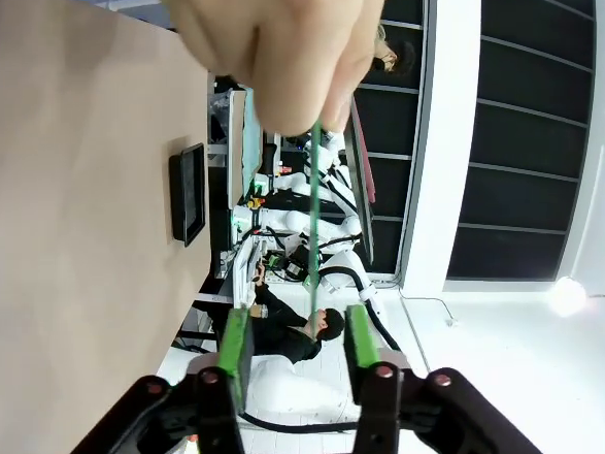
(1) I need to know which of pixel x=407, y=415 and pixel x=422, y=49 is farther from the camera. Reply in plain English.
Solution: Pixel x=422, y=49 is further.
(2) I need to know which of pixel x=125, y=314 and pixel x=573, y=63 is farther from the camera. Reply in plain English.
Solution: Pixel x=573, y=63 is further.
(3) I need to know which of pixel x=118, y=349 and pixel x=450, y=337 is farther from the camera. Reply in plain English.
Solution: Pixel x=450, y=337 is further.
